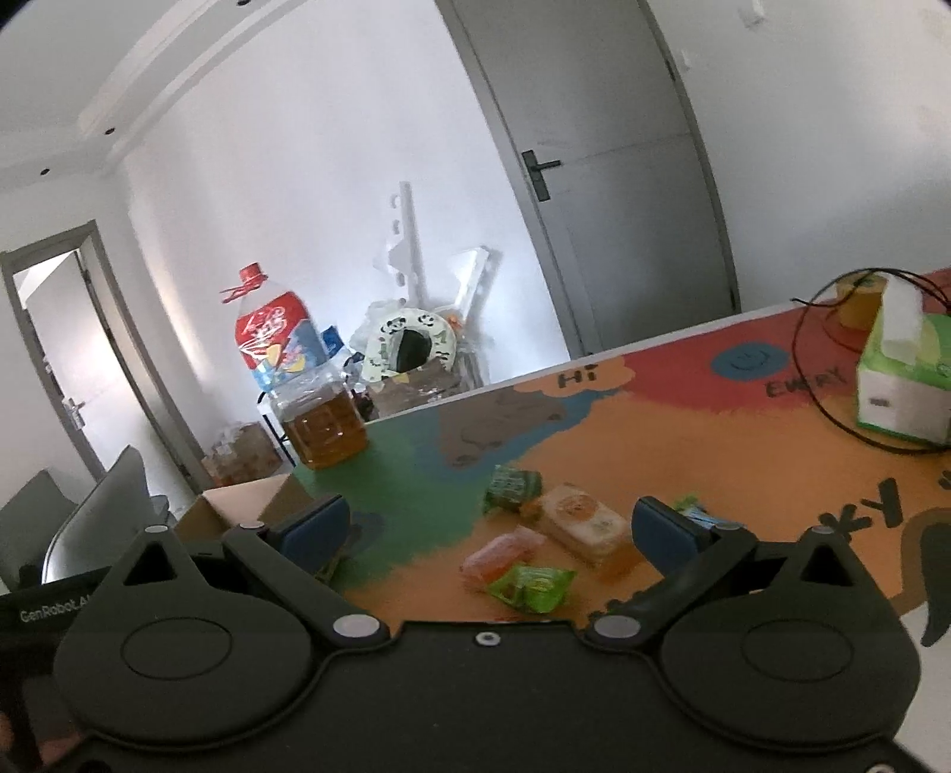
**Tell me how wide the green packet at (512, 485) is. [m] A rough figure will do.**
approx. 0.05 m

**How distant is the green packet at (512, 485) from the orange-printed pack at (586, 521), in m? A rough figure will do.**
approx. 0.08 m

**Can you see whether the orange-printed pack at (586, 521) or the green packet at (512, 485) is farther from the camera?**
the green packet

